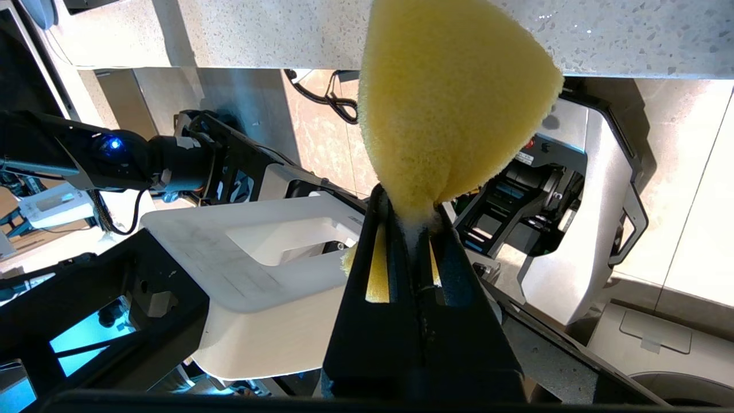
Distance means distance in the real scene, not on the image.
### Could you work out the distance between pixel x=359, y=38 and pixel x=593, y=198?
Approx. 955mm

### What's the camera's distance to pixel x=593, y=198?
Approx. 1023mm

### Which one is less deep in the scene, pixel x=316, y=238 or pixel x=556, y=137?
Pixel x=316, y=238

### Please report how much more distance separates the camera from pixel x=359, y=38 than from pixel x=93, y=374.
Approx. 118mm

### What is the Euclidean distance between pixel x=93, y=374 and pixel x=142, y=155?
Approx. 432mm

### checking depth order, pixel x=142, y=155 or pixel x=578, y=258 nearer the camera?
Pixel x=142, y=155

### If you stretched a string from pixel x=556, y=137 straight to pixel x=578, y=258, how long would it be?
Approx. 381mm

